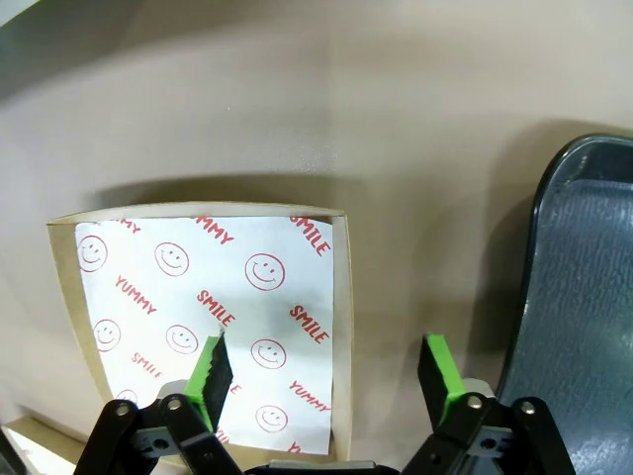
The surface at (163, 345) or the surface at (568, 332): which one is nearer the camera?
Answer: the surface at (568, 332)
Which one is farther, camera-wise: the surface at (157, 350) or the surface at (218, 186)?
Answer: the surface at (157, 350)
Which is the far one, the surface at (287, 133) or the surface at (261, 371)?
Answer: the surface at (261, 371)
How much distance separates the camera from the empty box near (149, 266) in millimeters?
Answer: 162 mm
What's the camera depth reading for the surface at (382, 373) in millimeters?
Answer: 167 mm
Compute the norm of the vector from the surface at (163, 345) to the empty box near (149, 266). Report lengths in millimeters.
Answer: 46 mm
